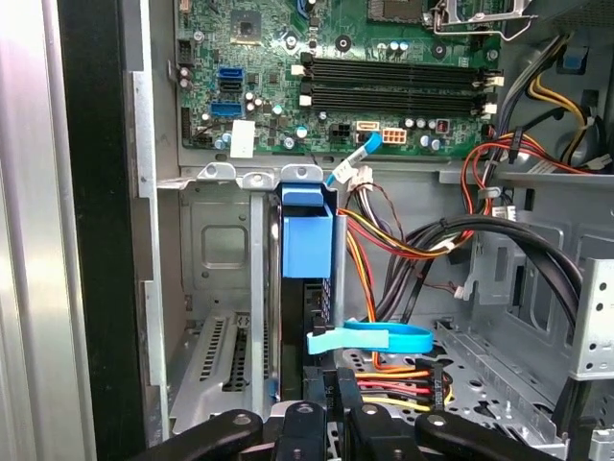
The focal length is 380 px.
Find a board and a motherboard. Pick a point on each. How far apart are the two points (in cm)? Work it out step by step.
Board: pixel (228, 34), depth ~ 27.3 cm
Motherboard: pixel (322, 74), depth ~ 27.8 cm
Offset in the image plane ~ 7.4 cm
Depth offset = 27.8 - 27.3 = 0.5 cm
Total distance = sqrt(offset in the image plane**2 + depth offset**2) = sqrt(7.4**2 + 0.5**2) = 7.4 cm
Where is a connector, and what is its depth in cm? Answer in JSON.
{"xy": [390, 134], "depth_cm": 29.1}
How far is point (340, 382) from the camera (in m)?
0.135
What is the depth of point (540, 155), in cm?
27.1
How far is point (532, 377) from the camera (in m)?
0.260
